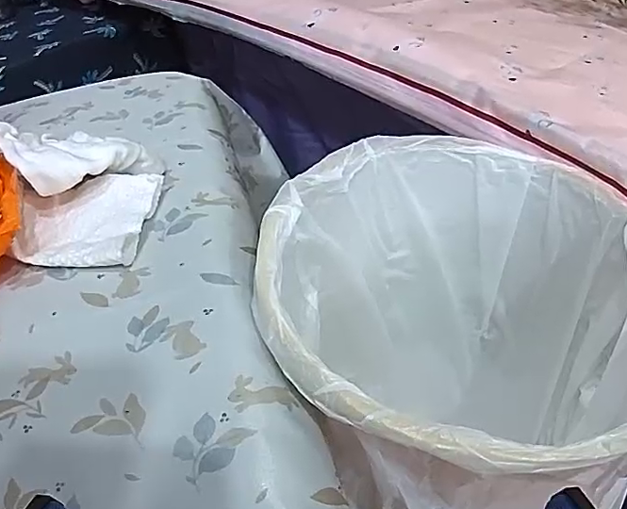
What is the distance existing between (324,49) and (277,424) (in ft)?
1.197

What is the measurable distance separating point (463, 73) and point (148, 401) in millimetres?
324

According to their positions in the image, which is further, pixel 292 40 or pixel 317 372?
pixel 292 40

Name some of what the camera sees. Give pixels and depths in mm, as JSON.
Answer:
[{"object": "waste bin", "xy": [482, 356], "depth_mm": 462}, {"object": "pink-covered shelf", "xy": [590, 45], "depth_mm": 530}]

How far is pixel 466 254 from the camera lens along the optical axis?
0.423 metres

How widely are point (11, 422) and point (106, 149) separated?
0.181m

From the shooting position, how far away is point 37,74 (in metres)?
0.729

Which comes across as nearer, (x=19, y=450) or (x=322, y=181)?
(x=19, y=450)

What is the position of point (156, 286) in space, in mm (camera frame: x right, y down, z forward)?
(-79, 15, 289)

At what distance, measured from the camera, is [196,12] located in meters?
0.618

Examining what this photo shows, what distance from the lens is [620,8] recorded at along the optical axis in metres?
0.686

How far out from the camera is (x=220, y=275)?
0.292m

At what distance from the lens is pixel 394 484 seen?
0.778 feet

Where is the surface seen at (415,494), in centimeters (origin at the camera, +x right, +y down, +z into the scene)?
(4.4, 10.2, 23.4)

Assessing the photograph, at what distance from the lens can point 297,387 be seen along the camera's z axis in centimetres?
23.5

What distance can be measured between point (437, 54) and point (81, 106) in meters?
0.305

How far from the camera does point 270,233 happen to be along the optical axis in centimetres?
30.6

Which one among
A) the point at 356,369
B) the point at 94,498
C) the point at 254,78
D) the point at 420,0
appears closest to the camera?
the point at 94,498
